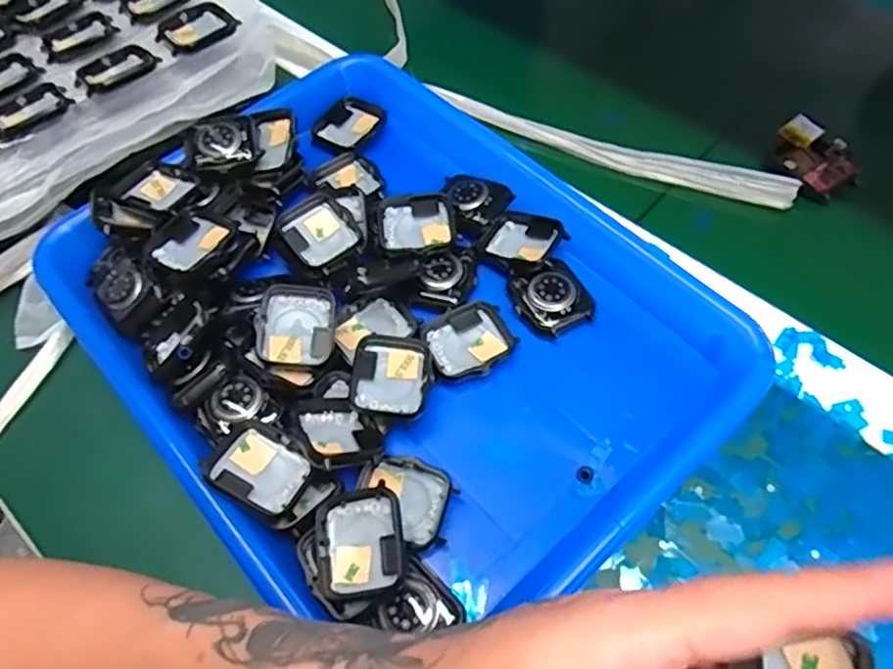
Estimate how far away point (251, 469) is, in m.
0.289
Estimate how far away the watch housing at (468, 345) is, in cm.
34.4
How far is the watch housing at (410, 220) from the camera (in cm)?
37.6
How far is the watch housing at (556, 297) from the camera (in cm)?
35.2
